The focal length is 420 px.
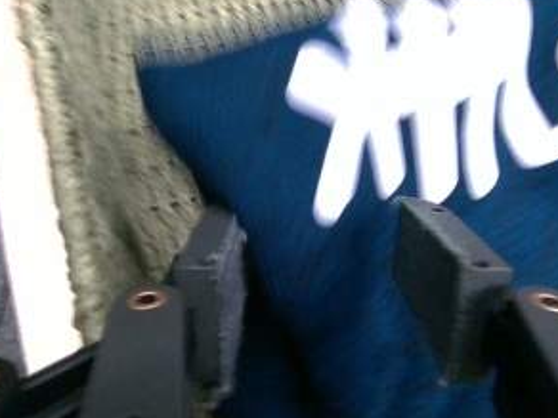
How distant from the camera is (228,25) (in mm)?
268

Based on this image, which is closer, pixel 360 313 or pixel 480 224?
pixel 360 313

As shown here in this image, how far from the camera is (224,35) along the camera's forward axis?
264 millimetres

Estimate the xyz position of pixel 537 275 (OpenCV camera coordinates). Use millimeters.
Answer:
(89, 23, 140)

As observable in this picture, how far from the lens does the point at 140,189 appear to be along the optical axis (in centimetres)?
21.6

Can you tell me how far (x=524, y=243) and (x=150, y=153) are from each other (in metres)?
0.180

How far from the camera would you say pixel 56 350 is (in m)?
0.186

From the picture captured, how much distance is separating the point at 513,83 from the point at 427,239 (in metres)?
0.097

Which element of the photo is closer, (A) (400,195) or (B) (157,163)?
(A) (400,195)

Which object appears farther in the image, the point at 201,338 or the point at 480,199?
the point at 480,199

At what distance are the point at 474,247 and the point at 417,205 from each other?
0.025 m

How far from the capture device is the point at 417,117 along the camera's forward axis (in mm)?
136

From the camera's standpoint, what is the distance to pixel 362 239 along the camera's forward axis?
0.109 meters

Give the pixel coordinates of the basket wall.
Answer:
(102,167)

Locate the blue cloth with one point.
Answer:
(325, 285)

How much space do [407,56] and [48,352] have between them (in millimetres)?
191

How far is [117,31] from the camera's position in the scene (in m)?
0.252

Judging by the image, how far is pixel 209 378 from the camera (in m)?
0.078

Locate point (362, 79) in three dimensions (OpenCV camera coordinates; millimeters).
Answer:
(25, -39, 125)
